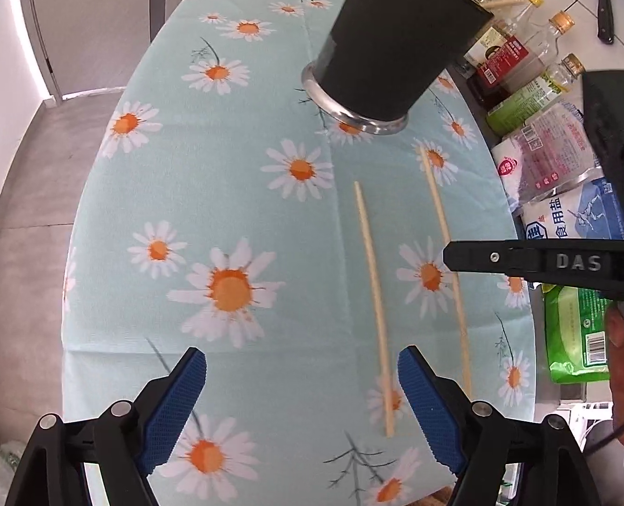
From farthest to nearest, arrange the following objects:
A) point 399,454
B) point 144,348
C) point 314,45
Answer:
point 314,45, point 399,454, point 144,348

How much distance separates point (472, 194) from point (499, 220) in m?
0.050

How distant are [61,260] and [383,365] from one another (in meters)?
1.241

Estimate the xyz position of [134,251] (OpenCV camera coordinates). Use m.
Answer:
(-0.111, -0.003, 0.156)

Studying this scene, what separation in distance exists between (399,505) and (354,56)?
0.360 m

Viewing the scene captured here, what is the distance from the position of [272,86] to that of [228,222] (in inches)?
5.75

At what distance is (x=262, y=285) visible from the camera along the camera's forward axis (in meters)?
0.176

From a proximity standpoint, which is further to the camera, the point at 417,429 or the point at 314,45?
the point at 314,45

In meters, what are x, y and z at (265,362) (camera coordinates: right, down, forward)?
(-0.028, 0.065, 0.161)

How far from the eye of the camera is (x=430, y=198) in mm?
250

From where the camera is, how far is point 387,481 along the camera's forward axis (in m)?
0.156

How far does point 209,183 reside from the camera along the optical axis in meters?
0.186

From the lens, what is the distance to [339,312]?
187 millimetres

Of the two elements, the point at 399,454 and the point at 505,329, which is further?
the point at 505,329

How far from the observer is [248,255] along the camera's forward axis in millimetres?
179

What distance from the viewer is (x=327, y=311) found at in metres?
0.184

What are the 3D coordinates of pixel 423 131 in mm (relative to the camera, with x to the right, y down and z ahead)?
(124, -137, 284)

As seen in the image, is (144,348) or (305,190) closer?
(144,348)

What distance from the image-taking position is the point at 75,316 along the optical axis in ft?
0.429

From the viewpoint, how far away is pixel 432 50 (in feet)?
0.541

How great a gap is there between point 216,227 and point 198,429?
0.127 meters

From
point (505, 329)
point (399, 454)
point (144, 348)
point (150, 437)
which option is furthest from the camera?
point (505, 329)

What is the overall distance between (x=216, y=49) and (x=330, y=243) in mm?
238
